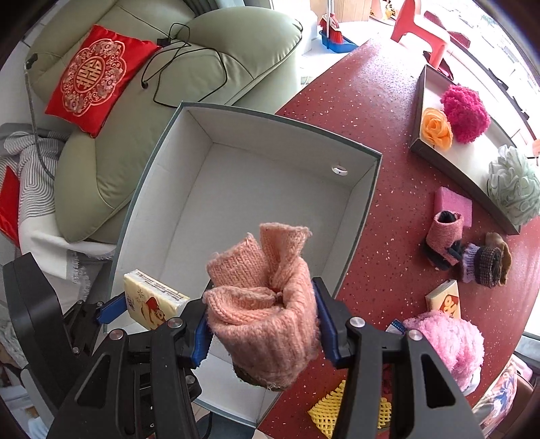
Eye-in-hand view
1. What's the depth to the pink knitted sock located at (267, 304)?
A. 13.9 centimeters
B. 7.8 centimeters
B
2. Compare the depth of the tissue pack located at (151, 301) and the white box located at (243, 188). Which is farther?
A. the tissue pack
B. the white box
B
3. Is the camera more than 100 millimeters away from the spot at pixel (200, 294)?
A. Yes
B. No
A
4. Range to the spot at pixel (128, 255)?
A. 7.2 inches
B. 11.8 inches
A
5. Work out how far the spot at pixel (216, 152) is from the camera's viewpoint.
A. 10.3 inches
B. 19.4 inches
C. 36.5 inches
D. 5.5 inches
A
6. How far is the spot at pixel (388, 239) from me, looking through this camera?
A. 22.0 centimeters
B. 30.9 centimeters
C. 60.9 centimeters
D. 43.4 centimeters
A
